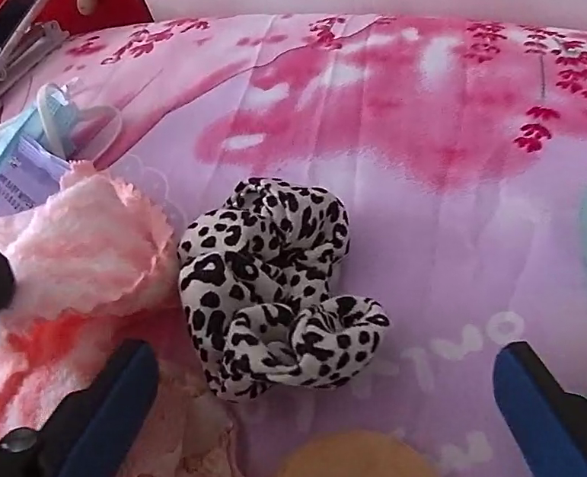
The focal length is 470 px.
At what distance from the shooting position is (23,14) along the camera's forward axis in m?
0.33

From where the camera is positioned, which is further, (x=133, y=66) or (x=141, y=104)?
(x=133, y=66)

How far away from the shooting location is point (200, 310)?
0.13 metres

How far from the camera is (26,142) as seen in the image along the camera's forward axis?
0.713 ft

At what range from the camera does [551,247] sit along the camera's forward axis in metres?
0.16

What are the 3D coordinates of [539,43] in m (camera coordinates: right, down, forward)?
(0.144, -0.114, 0.231)

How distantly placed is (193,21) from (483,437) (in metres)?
0.33

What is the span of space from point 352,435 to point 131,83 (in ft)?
0.84

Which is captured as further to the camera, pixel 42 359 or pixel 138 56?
pixel 138 56

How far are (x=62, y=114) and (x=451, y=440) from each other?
0.23m

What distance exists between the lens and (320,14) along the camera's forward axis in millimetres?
300

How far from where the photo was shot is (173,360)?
0.463 ft

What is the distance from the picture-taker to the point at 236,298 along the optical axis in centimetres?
13.2

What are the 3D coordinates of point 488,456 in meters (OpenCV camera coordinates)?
(0.058, 0.067, 0.123)

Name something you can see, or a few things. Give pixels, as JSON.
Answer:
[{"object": "leopard-print scrunchie", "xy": [275, 293]}]

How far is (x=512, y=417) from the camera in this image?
0.10 m

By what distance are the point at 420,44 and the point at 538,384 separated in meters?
0.21
